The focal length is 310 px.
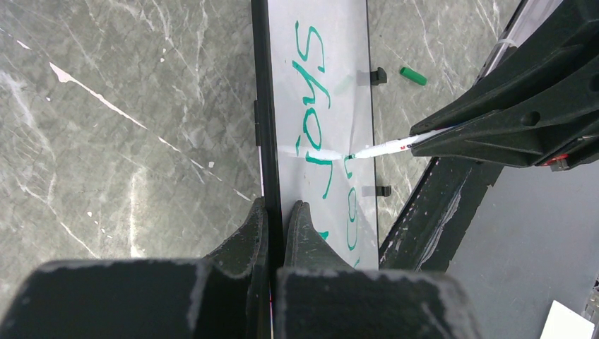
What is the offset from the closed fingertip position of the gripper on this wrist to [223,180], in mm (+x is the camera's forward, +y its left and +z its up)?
(198, 79, 7)

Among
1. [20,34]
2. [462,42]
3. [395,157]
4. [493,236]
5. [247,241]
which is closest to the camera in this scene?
[247,241]

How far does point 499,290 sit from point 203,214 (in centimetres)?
51.4

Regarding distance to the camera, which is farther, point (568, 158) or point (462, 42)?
point (462, 42)

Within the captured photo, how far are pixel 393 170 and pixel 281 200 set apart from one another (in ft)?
1.117

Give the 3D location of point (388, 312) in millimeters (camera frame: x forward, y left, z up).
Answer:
(32, -9, -15)

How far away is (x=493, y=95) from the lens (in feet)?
0.621

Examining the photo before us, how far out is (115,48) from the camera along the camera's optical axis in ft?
0.997

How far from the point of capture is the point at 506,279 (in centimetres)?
52.9

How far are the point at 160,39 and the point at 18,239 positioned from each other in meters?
0.236

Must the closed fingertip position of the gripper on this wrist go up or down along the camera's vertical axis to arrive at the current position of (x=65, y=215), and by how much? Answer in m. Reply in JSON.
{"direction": "down", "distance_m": 0.026}

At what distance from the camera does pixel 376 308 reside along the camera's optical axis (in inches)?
1.27

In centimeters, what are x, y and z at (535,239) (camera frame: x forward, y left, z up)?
(55.5, -43.5, -12.6)

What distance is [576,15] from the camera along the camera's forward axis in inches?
5.83

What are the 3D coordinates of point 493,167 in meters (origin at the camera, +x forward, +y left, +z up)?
(0.506, -0.326, 0.006)

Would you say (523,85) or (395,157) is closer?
(523,85)

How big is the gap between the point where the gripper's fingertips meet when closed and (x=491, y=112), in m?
0.143

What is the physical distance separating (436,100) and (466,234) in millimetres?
220

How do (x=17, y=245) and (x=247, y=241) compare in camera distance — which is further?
(x=17, y=245)

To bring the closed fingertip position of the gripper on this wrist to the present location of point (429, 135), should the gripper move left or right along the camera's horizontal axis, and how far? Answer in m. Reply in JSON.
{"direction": "right", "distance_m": 0.101}

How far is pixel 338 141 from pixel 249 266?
6.55 inches

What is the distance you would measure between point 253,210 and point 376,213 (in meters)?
0.295

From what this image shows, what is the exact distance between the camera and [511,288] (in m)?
0.536

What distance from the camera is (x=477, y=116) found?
8.09 inches

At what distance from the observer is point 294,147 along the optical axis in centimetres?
14.3

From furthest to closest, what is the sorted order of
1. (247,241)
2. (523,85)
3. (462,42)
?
(462,42) → (523,85) → (247,241)

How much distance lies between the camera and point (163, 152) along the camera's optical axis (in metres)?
0.323
